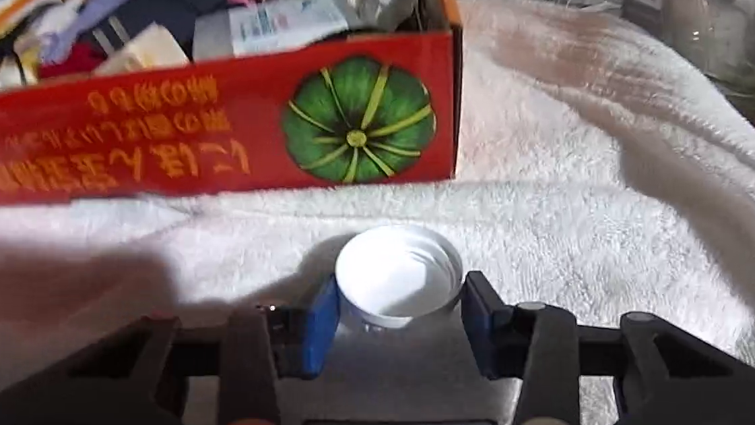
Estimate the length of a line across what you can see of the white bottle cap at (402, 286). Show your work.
Actual size ~ 3.0 cm
Opposite edges: (389, 225), (410, 322)
Size in pixels = sqrt((410 - 389)**2 + (322 - 225)**2) = 99 px
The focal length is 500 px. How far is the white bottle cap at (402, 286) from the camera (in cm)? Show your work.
Depth = focal length * actual size / size in pixels = 500 * 3.0 / 99 = 15.2 cm
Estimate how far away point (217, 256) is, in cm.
18.1
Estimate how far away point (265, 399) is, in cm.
6.3
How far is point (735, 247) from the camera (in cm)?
15.6
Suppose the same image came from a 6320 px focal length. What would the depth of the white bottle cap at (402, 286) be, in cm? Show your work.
Depth = focal length * actual size / size in pixels = 6320 * 3.0 / 99 = 191.5 cm
